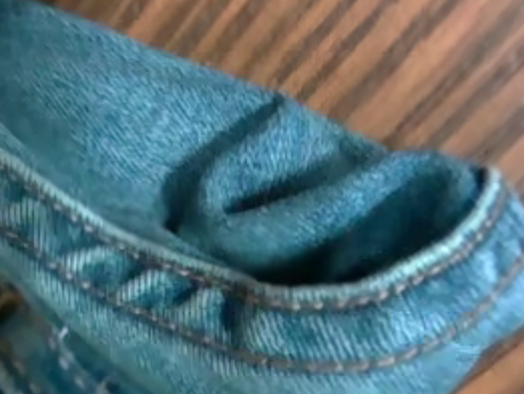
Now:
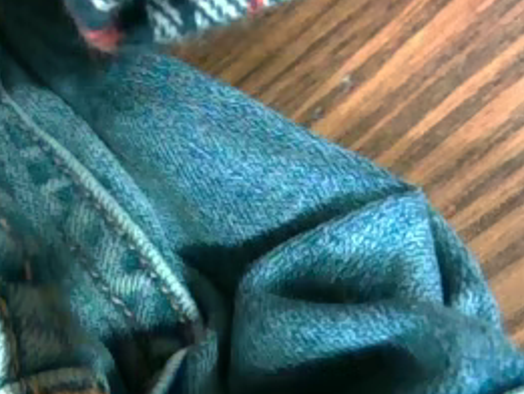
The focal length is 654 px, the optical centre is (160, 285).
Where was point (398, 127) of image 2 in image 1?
[212, 11]
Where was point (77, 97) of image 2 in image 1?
out of view
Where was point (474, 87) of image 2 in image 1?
out of view
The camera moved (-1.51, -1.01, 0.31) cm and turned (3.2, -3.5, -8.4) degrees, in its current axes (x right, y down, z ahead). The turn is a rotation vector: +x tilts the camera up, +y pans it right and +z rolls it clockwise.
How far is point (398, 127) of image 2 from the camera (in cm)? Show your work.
In image 1: (212, 11)
Lens distortion: small
Corrected for the turn = (212, 11) rotated by (-3.2, 3.5, 8.4) degrees = (287, 64)
Shift in x = 287 - 398 = -111 px
Pixels from centre = 287 - 160 = 127 px
Depth = (focal length * move right - pixels from centre * move ahead) / shift = (654 * (-1.51) - 127 * 0.31) / (-111) = (-987.54 - 39.37) / (-111) = -1026.91 / (-111) = 9.3 cm
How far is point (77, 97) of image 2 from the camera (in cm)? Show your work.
In image 1: out of view, so can't triangulate
Depth by eye ≈ 9.7 cm
